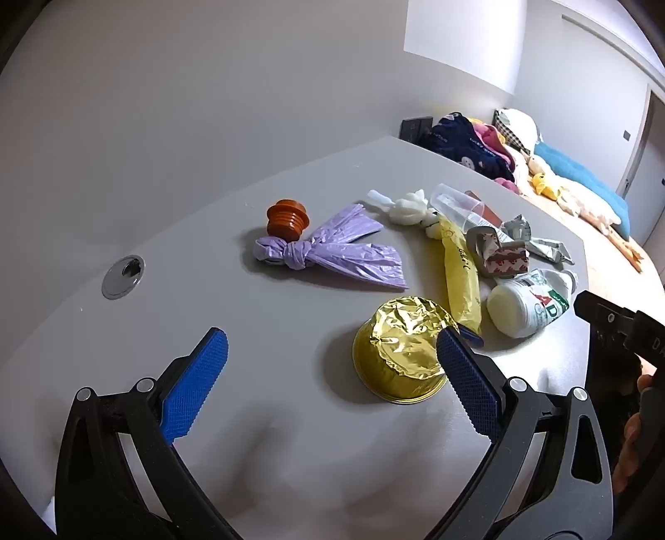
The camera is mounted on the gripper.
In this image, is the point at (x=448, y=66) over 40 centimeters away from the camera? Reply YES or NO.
YES

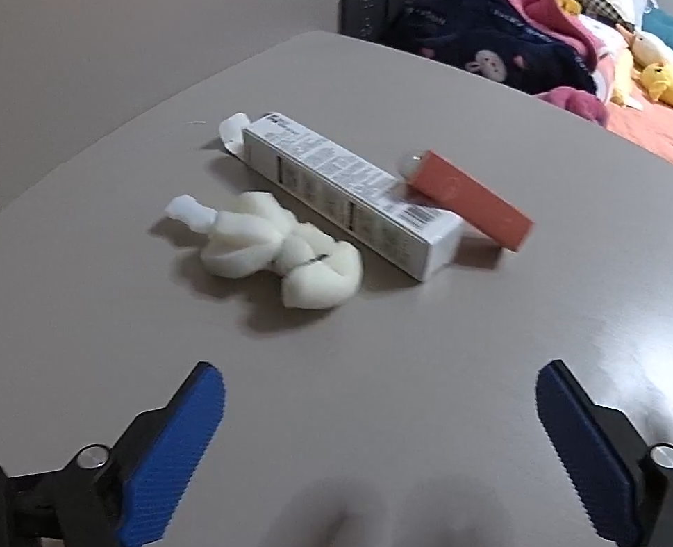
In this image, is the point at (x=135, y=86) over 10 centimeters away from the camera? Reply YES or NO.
YES

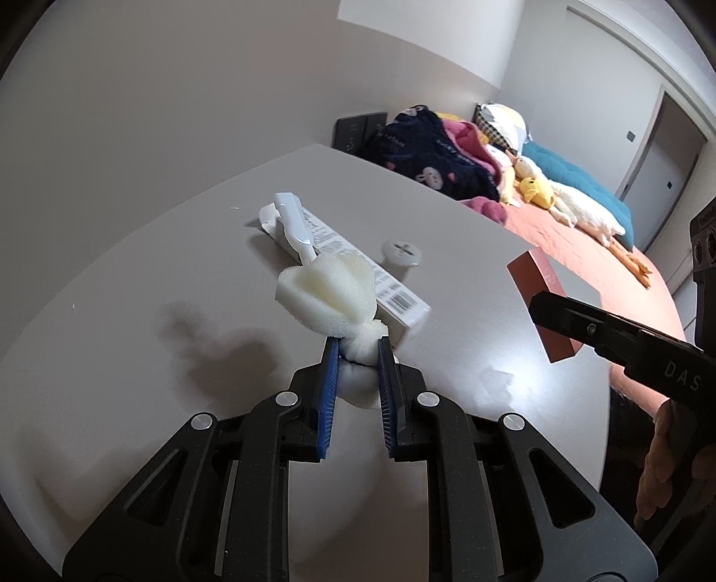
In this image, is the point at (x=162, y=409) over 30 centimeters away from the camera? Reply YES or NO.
NO

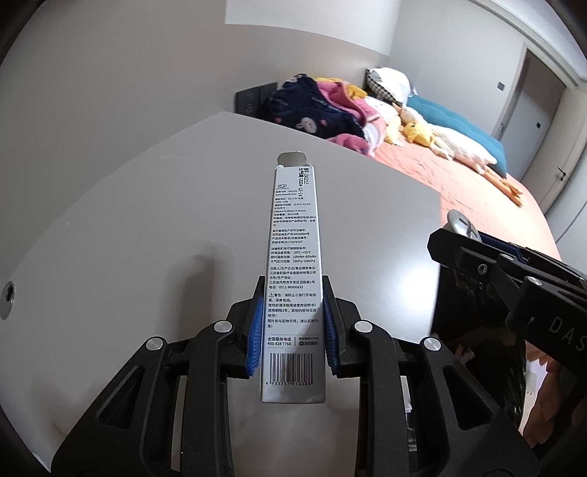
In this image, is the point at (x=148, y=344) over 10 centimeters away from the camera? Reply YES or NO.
NO

